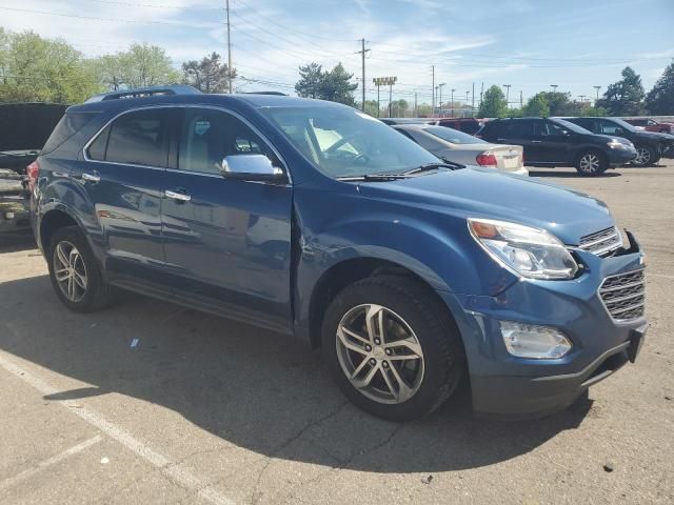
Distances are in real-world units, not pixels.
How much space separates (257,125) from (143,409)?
73.1 inches

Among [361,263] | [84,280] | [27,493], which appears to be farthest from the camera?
[84,280]

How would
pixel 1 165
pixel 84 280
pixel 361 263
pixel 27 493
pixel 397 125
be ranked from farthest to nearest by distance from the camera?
1. pixel 397 125
2. pixel 1 165
3. pixel 84 280
4. pixel 361 263
5. pixel 27 493

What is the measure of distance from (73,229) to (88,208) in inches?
15.6

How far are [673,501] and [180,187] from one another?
3.23m

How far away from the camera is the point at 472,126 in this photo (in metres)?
18.9

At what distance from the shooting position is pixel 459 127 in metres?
19.3

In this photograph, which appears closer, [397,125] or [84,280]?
[84,280]

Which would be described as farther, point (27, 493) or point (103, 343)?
point (103, 343)

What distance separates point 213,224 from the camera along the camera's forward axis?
3592mm

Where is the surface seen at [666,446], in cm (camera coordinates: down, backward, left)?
(96, -276, -162)

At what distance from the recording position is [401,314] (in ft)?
9.29

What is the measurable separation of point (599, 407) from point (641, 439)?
0.33 metres

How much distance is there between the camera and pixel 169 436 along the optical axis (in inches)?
117

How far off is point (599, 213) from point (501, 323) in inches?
42.5

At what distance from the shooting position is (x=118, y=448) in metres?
2.86

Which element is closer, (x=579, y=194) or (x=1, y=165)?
(x=579, y=194)

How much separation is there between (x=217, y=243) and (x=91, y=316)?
78.8 inches

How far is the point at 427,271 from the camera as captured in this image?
274 cm

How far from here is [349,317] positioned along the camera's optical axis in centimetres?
308

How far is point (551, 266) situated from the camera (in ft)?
8.63

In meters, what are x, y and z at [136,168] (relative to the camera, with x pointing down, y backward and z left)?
(-0.62, -4.14, 1.49)

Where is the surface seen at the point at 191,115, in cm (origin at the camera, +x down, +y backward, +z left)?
(-96, -391, 102)
